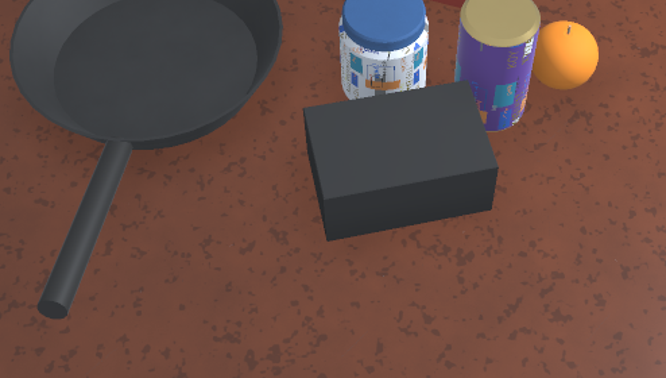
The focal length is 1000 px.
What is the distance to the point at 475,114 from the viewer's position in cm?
81.9

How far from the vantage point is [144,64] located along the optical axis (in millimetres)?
943

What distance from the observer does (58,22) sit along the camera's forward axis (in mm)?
957

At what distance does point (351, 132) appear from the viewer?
81.3cm

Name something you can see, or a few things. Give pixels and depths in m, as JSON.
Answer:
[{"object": "can", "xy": [498, 53], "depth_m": 0.797}, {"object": "box", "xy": [399, 159], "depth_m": 0.797}, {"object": "pan", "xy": [139, 65], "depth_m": 0.943}, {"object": "jar", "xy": [383, 41], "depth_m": 0.825}]

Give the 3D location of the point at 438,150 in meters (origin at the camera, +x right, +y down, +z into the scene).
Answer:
(0.085, -0.031, 0.800)

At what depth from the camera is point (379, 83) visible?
864mm

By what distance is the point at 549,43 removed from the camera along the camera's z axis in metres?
0.875

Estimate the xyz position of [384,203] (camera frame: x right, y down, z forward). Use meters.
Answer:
(0.042, 0.011, 0.801)

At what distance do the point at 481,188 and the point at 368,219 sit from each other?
96 mm

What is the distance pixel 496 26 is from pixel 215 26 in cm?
29.9

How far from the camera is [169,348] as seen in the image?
0.787m

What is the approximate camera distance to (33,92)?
0.890 metres

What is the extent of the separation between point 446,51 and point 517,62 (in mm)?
143

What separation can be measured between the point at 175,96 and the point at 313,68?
0.128 metres
